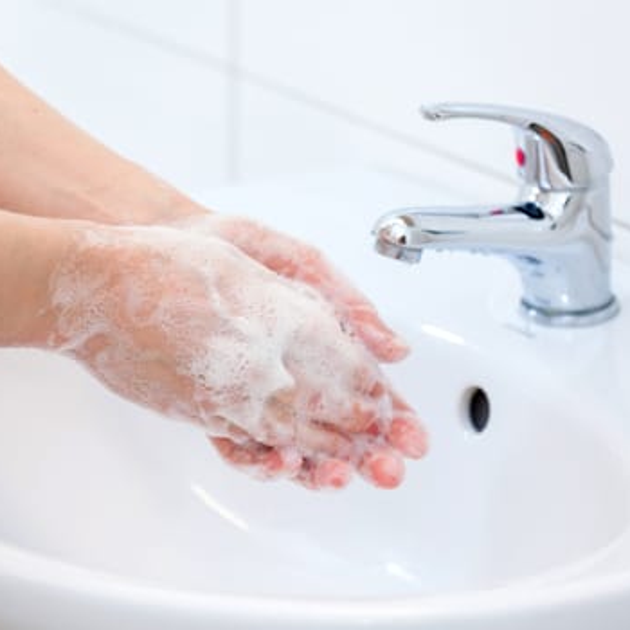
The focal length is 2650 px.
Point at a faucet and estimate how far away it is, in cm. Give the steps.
Pixel: (530, 222)
Endpoints: (422, 112), (609, 258)
Span in the image = sqrt((609 - 422)**2 + (258 - 112)**2) = 237 px
Real span ~ 11.6 cm
Depth = focal length * real span / span in the image = 2650 * 11.6 / 237 = 129.7 cm
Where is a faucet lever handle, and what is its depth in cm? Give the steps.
Pixel: (542, 144)
Endpoints: (425, 105), (609, 173)
Span in the image = sqrt((609 - 425)**2 + (173 - 105)**2) = 196 px
Real span ~ 9.5 cm
Depth = focal length * real span / span in the image = 2650 * 9.5 / 196 = 128.4 cm
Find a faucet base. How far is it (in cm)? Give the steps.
Pixel: (571, 315)
Endpoints: (524, 315), (618, 312)
Span in the image = sqrt((618 - 524)**2 + (315 - 312)**2) = 94 px
Real span ~ 4.7 cm
Depth = focal length * real span / span in the image = 2650 * 4.7 / 94 = 132.5 cm
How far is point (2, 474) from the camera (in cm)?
134.1
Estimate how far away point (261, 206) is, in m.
1.497
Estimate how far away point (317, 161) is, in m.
1.637
